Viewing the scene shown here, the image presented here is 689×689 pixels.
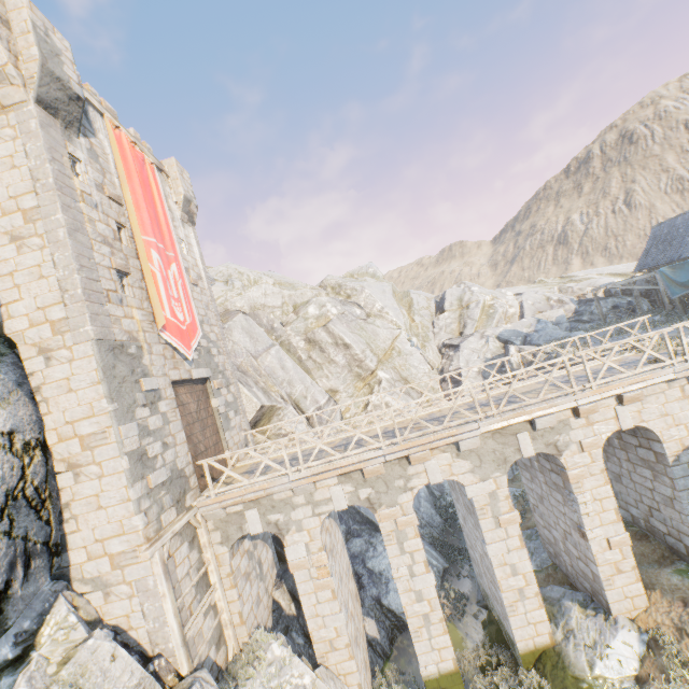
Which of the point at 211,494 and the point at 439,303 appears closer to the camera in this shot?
the point at 211,494

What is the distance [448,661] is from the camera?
1050cm

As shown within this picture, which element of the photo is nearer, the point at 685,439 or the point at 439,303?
the point at 685,439

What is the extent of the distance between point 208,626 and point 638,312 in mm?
34268

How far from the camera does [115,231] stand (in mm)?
10977

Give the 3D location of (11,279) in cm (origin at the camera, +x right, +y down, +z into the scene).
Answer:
(-854, -167, 883)

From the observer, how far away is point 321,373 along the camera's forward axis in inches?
1037

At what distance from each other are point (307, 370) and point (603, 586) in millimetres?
19651

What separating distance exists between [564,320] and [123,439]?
33.1 m

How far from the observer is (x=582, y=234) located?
79812mm

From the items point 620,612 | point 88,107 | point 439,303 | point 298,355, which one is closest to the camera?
point 620,612

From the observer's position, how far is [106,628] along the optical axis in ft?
27.1

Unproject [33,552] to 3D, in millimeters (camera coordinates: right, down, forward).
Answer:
(-6522, 4375, 7234)

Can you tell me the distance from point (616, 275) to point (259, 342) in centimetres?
4209

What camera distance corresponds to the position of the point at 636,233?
68.6 m

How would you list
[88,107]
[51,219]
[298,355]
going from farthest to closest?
1. [298,355]
2. [88,107]
3. [51,219]

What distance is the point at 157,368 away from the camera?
1109 cm

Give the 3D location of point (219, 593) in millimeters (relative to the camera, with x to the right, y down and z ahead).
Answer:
(-3851, 7653, 10578)

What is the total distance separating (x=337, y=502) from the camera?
35.2 ft

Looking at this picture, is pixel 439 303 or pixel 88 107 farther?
pixel 439 303

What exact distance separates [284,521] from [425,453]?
491 cm

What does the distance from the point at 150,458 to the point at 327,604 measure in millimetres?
7013

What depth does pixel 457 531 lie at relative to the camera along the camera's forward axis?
1912 centimetres
